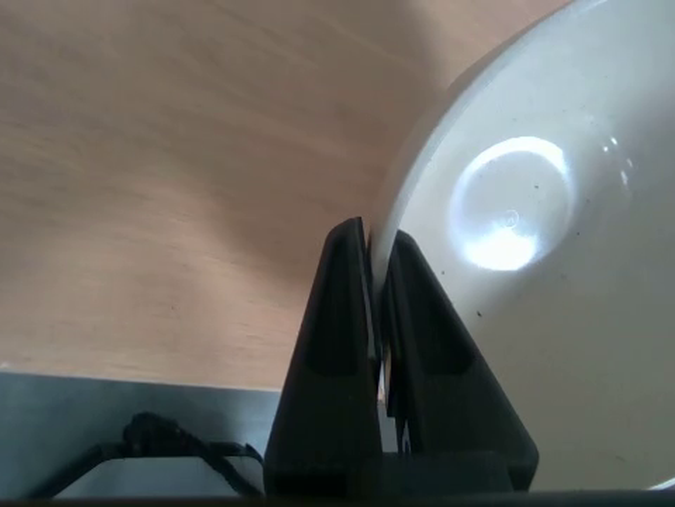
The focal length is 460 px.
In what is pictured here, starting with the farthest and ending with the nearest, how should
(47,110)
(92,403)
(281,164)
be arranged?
(92,403), (281,164), (47,110)

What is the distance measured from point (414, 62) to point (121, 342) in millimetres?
180

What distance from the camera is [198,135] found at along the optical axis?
162 millimetres

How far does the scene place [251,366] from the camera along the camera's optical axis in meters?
0.167

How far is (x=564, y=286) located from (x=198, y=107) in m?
0.147

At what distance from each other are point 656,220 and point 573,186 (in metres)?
0.031

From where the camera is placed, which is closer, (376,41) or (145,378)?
(145,378)

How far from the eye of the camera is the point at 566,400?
15.2 cm

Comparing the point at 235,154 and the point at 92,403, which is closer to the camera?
the point at 235,154

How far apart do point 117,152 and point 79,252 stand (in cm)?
3.4

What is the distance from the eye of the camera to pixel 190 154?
0.160 m

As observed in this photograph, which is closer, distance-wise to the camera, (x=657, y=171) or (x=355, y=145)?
(x=657, y=171)

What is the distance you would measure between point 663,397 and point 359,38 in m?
0.183

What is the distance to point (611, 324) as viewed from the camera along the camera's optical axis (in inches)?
6.42

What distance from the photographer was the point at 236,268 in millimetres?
166

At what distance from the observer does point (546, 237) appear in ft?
0.549

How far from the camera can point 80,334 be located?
0.136 metres

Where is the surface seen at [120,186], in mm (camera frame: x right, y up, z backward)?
(-69, 21, -146)

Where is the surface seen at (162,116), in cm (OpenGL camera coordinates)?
(-5.9, 4.7, -15.5)

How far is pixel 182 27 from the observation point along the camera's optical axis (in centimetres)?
16.1

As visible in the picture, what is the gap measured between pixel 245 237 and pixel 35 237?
6.5 cm

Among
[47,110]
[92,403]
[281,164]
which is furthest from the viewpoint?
[92,403]

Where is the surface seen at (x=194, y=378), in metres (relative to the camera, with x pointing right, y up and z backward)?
(-0.049, -0.042, -0.155)
